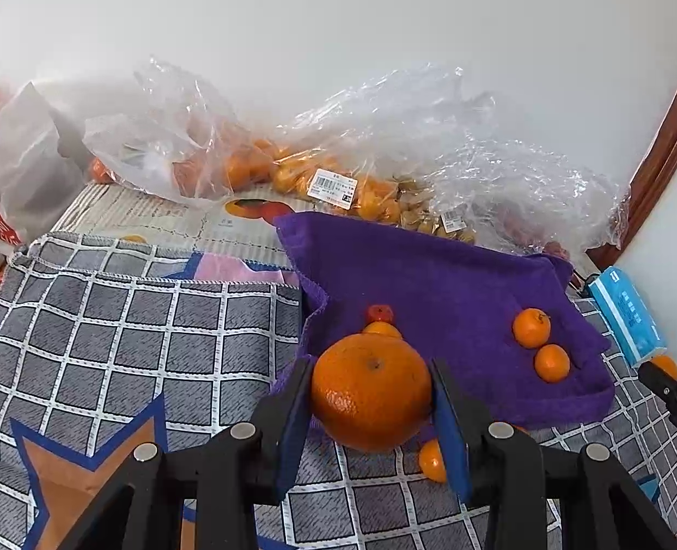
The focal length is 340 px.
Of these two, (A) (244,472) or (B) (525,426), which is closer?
(A) (244,472)

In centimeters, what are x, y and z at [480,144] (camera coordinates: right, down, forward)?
(18.1, -17.2, 38.4)

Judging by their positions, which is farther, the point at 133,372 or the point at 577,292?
the point at 577,292

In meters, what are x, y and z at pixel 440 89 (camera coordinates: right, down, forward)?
(0.114, -0.218, 0.335)

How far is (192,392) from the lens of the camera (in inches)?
7.99

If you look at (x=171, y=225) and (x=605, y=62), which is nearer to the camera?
(x=171, y=225)

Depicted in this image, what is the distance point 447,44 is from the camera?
362mm

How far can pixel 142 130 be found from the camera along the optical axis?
0.238 metres

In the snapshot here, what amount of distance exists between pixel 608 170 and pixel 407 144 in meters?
0.466

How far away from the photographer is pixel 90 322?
0.212 meters

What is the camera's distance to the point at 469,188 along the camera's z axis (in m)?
0.390

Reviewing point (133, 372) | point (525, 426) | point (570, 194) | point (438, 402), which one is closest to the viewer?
point (438, 402)

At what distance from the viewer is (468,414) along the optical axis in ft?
0.249

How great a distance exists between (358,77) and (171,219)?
296 mm

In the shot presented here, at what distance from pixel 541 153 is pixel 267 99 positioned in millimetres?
359

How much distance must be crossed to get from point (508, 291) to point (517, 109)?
295 mm

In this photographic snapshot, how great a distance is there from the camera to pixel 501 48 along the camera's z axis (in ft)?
1.178

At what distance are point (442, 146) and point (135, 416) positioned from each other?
1.447ft

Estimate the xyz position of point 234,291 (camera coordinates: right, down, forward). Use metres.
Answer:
(-0.088, 0.014, 0.275)

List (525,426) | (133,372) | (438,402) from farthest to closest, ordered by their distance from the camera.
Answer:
(525,426) > (133,372) > (438,402)

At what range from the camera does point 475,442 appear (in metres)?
0.065

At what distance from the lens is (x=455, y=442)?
2.75 inches
